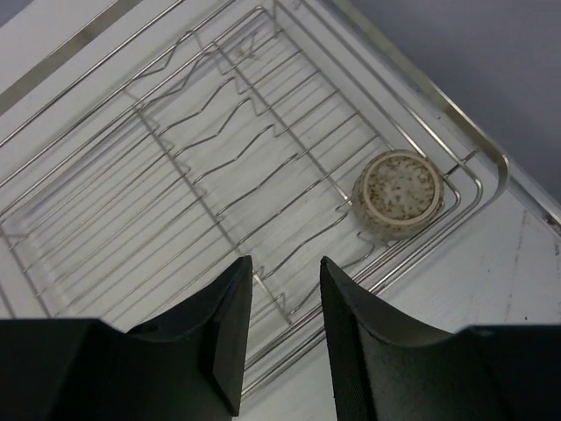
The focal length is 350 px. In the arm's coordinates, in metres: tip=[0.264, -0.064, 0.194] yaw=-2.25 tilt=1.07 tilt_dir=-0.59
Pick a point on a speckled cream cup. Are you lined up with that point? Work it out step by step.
Speckled cream cup: pixel (398, 192)
Going straight down, the gripper lands at: (319, 270)
Offset right in the picture ≈ 0.067 m
Offset up in the picture ≈ 0.057 m
Picture right, in the arm's axes = (cos(yaw), sin(yaw)) = (cos(-2.25), sin(-2.25)) = (-0.628, -0.778)
Picture up, in the arm's axes = (-sin(yaw), cos(yaw)) = (0.778, -0.628)
Move = offset right × picture right + offset up × picture up = 0.067 × (-0.628, -0.778) + 0.057 × (0.778, -0.628) = (0.002, -0.088) m
Goal = tip + move = (0.264, -0.064) + (0.002, -0.088) = (0.266, -0.152) m
Length of the move = √(0.002² + (-0.088)²) = 0.088 m
Lined up (within 0.02 m)? 0.088 ≥ 0.02, so no
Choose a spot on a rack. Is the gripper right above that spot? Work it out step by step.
Rack: pixel (229, 149)
Going straight down, the gripper lands at: (319, 270)
Offset right in the picture ≈ -0.093 m
Offset up in the picture ≈ 0.126 m
Picture right, in the arm's axes = (cos(yaw), sin(yaw)) = (cos(-2.25), sin(-2.25)) = (-0.628, -0.778)
Picture up, in the arm's axes = (-sin(yaw), cos(yaw)) = (0.778, -0.628)
Move = offset right × picture right + offset up × picture up = -0.093 × (-0.628, -0.778) + 0.126 × (0.778, -0.628) = (0.156, -0.007) m
Goal = tip + move = (0.264, -0.064) + (0.156, -0.007) = (0.420, -0.071) m
Length of the move = √(0.156² + (-0.007)²) = 0.156 m
Lined up (within 0.02 m)? 0.156 ≥ 0.02, so no
